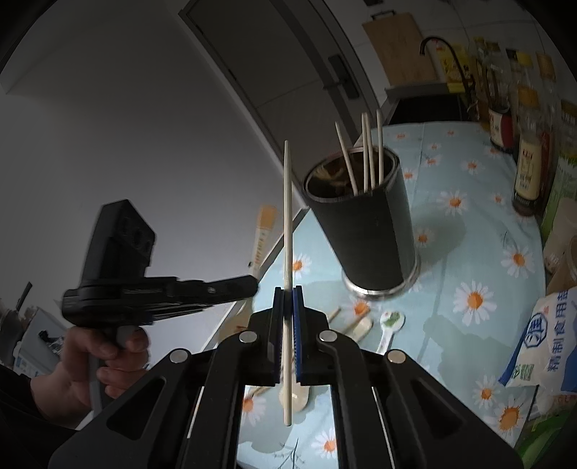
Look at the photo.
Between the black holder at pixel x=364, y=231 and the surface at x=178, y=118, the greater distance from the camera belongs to the surface at x=178, y=118.
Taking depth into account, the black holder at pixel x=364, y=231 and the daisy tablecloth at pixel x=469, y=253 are 186 mm apart.
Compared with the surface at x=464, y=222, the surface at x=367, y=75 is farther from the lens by 594 mm.
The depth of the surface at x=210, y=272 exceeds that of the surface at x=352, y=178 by 1240 mm.
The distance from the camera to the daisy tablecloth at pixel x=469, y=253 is 229 mm.
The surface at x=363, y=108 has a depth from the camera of 1037 mm.
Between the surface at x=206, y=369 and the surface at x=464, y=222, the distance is 372 mm.
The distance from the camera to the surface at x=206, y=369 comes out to 68 mm.
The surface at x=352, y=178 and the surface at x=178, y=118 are 1394 mm apart.
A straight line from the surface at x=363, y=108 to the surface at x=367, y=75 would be 212 mm long.
